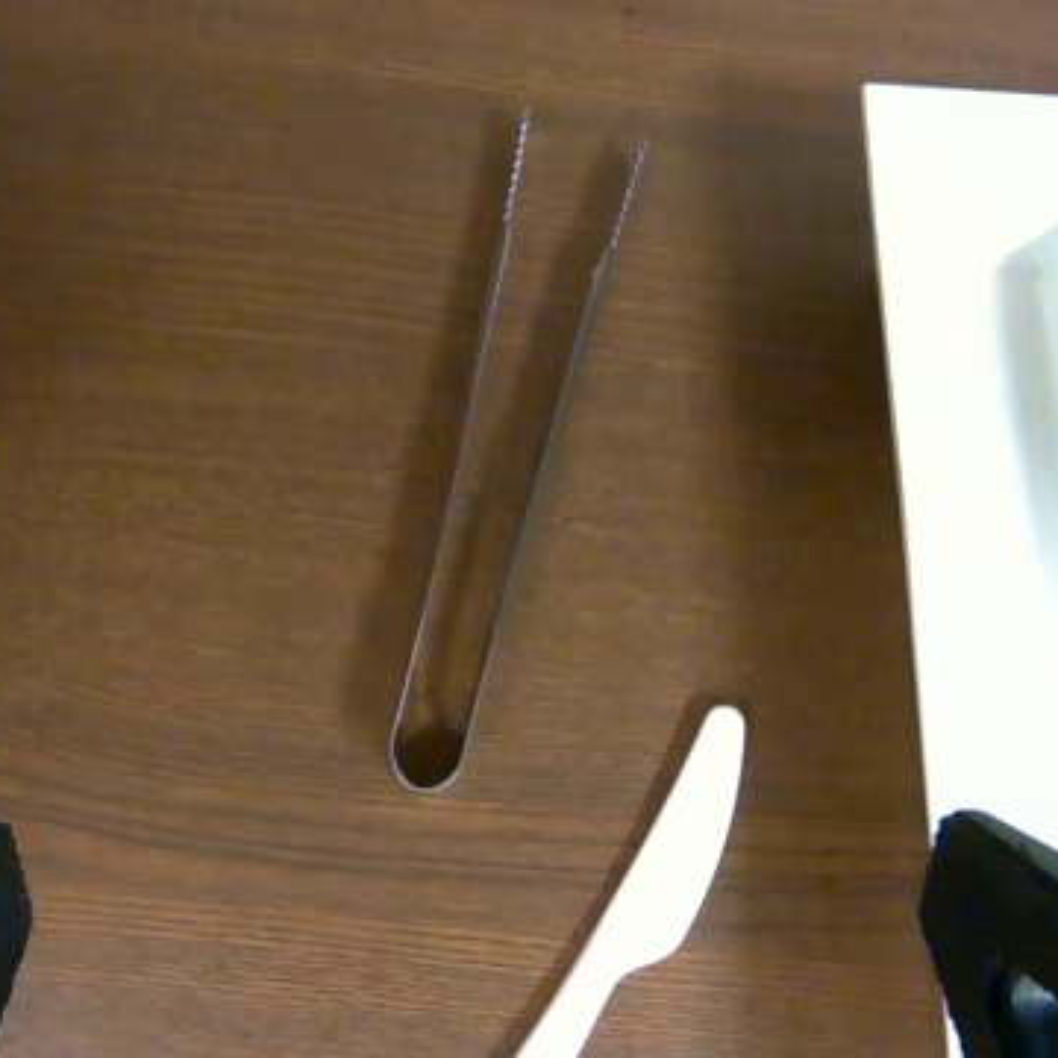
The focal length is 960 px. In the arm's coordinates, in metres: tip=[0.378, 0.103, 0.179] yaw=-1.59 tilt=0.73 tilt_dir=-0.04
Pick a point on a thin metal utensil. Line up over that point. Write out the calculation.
Thin metal utensil: at (436, 762)
Where the gripper would land: (460, 823)
Gap right in the image ≈ -0.007 m
Gap up in the image ≈ 0.017 m
Image right, in the arm's axes = (cos(yaw), sin(yaw)) = (cos(-1.59), sin(-1.59)) = (-0.019, -1.000)
Image up, in the arm's axes = (-sin(yaw), cos(yaw)) = (1.000, -0.019)
Move = gap right · image right + gap up · image up = -0.007 · (-0.019, -1.000) + 0.017 · (1.000, -0.019) = (0.017, 0.007) m
Goal = tip + move = (0.378, 0.103) + (0.017, 0.007) = (0.395, 0.110) m
Length of the move = √(0.017² + 0.007²) = 0.018 m
Lined up before the move (within 0.02 m)? 0.018 < 0.02, so yes
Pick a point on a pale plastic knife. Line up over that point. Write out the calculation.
Pale plastic knife: at (639, 936)
Where the gripper would land: (460, 823)
Gap right in the image ≈ 0.052 m
Gap up in the image ≈ -0.031 m
Image right, in the arm's axes = (cos(yaw), sin(yaw)) = (cos(-1.59), sin(-1.59)) = (-0.019, -1.000)
Image up, in the arm's axes = (-sin(yaw), cos(yaw)) = (1.000, -0.019)
Move = gap right · image right + gap up · image up = 0.052 · (-0.019, -1.000) + (-0.031) · (1.000, -0.019) = (-0.032, -0.051) m
Goal = tip + move = (0.378, 0.103) + (-0.032, -0.051) = (0.346, 0.052) m
Length of the move = √((-0.032)² + (-0.051)²) = 0.060 m
Lined up before the move (within 0.02 m)? 0.060 ≥ 0.02, so no
